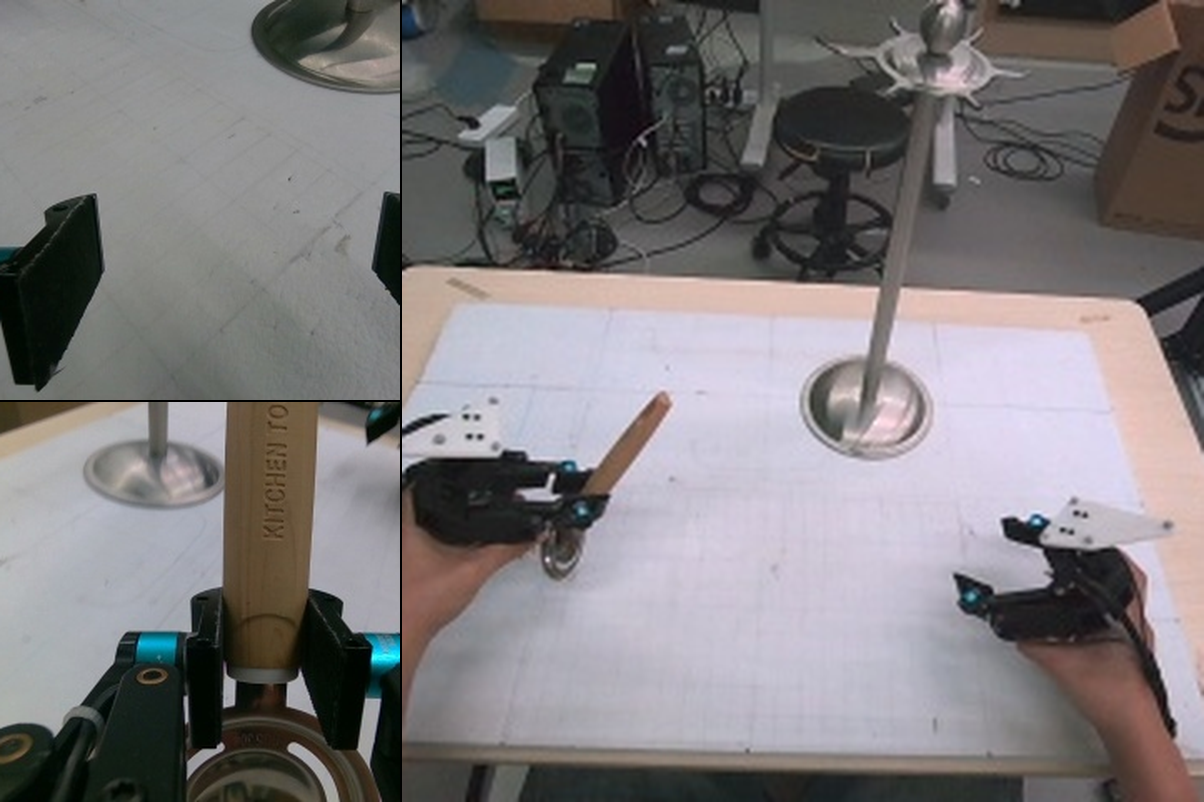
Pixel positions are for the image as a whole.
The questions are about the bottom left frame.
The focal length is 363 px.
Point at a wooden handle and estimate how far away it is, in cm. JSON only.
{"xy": [267, 527], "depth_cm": 9.0}
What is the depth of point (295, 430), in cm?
8.9
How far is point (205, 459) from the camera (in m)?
0.409
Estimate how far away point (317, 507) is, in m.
0.374
